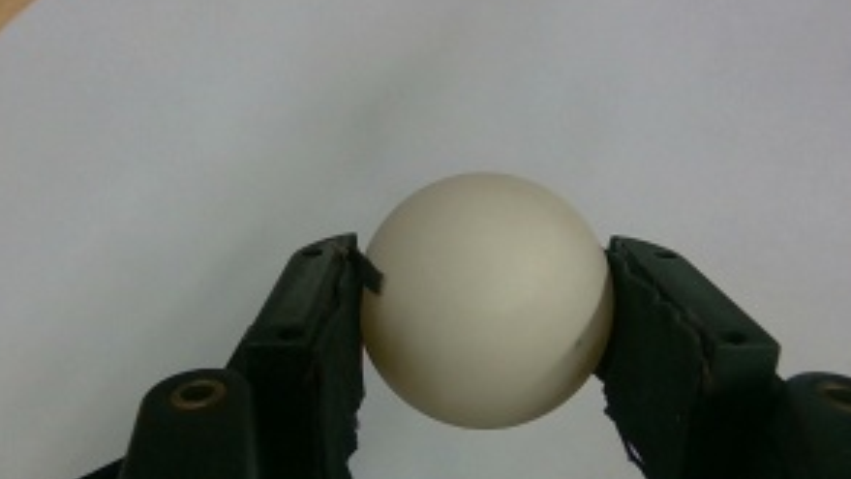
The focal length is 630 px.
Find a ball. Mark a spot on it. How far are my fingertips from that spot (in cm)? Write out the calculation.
Where the fingertips would meet: pixel (481, 304), depth ≈ 11.2 cm
Ball: pixel (486, 300), depth ≈ 8.0 cm
Forward = object depth - fingertip depth = 8.0 - 11.2 = -3.2 cm
Right of the fingertips ≈ -0.2 cm
Down from the fingertips ≈ -0.2 cm
Distance = √(forward² + right² + down²) = √((-3.2)² + (-0.2)² + (-0.2)²) = 3.2 cm
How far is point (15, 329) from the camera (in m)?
0.233
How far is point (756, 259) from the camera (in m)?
0.246
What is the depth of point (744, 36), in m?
0.275
